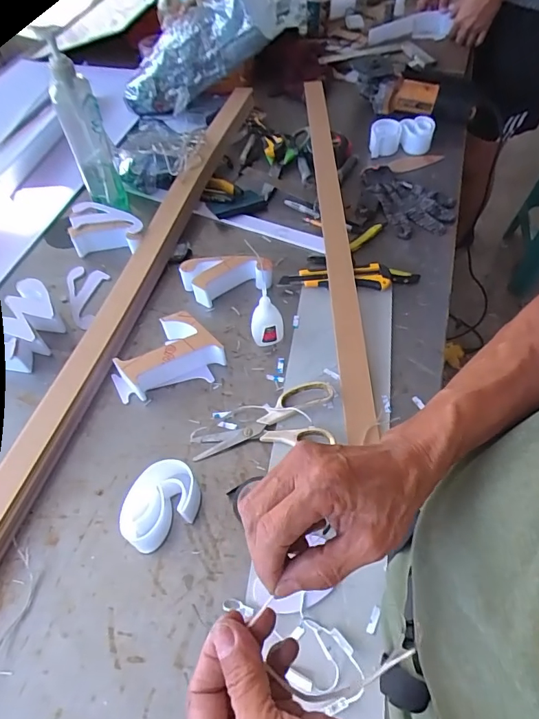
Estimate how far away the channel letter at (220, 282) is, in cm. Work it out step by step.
Opposite edges: (182, 284), (272, 278)
True size ≈ 14.0 cm
Apparent size = sqrt((272 - 182)^2 + (284 - 278)^2) = 90 px
Focal length ≈ 450 px
Depth = focal length * true size / apparent size = 450 * 14.0 / 90 = 70.0 cm
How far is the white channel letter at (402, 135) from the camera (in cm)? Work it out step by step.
Opposite edges: (369, 135), (435, 130)
True size ≈ 13.3 cm
Apparent size = sqrt((435 - 369)^2 + (135 - 130)^2) = 66 px
Depth = focal length * true size / apparent size = 450 * 13.3 / 66 = 90.7 cm
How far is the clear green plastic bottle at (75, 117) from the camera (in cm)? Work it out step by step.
Opposite edges: (44, 27), (117, 208)
True size ≈ 31.5 cm
Apparent size = sqrt((117 - 44)^2 + (208 - 27)^2) = 195 px
Depth = focal length * true size / apparent size = 450 * 31.5 / 195 = 72.7 cm
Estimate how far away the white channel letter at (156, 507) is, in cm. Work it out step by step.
Opposite edges: (120, 533), (194, 476)
True size ≈ 10.3 cm
Apparent size = sqrt((194 - 120)^2 + (533 - 476)^2) = 93 px
Depth = focal length * true size / apparent size = 450 * 10.3 / 93 = 49.8 cm
